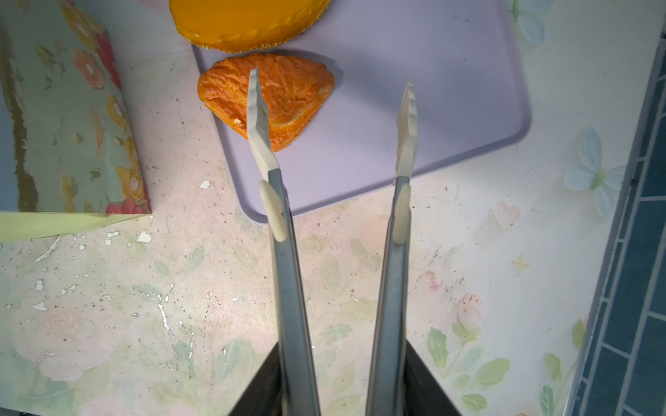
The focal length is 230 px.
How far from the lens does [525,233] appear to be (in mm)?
318

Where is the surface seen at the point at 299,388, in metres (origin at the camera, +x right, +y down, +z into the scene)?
(-0.012, 0.047, 0.070)

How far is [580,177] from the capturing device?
321mm

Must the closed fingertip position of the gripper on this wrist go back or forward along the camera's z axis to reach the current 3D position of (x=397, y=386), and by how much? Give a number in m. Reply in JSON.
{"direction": "back", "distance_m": 0.023}

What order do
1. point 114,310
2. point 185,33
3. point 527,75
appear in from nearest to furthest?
1. point 185,33
2. point 114,310
3. point 527,75

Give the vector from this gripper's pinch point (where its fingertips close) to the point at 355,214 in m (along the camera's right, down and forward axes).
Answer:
(0.023, -0.054, 0.206)

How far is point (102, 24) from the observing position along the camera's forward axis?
27.4 cm

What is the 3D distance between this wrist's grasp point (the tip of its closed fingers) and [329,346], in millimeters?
234

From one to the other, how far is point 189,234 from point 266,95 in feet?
0.599

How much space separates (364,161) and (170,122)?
24.0cm

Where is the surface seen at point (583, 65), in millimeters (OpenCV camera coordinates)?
(329, -193, 316)

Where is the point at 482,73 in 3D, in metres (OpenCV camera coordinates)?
(0.185, -0.175, 0.303)

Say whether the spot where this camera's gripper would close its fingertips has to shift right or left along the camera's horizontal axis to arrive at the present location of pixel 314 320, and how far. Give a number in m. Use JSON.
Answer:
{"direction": "left", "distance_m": 0.031}

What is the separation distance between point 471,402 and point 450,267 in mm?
177

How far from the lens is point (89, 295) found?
11.12 inches

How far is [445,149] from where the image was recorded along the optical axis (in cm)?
30.3

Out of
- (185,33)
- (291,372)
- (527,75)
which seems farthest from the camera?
(527,75)

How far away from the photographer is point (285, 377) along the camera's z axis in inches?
2.81

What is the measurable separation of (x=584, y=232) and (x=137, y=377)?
613 mm

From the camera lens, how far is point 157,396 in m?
0.291

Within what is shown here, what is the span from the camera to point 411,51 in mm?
295

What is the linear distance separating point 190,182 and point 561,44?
0.510m

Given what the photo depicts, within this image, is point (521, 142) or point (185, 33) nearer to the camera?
point (185, 33)

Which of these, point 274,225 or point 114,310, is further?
point 114,310

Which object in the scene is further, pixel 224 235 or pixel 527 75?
pixel 527 75

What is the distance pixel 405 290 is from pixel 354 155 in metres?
0.234

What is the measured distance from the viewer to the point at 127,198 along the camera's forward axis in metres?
0.251
